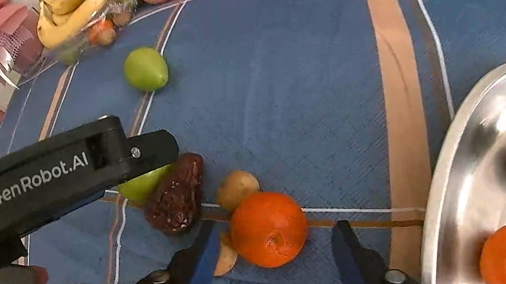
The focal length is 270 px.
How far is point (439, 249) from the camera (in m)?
0.10
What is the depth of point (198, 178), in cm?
16.5
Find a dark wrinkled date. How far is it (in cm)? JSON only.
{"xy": [172, 207], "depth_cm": 14.7}
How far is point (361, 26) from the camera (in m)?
0.17
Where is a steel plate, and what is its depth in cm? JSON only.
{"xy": [480, 192], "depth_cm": 12.0}
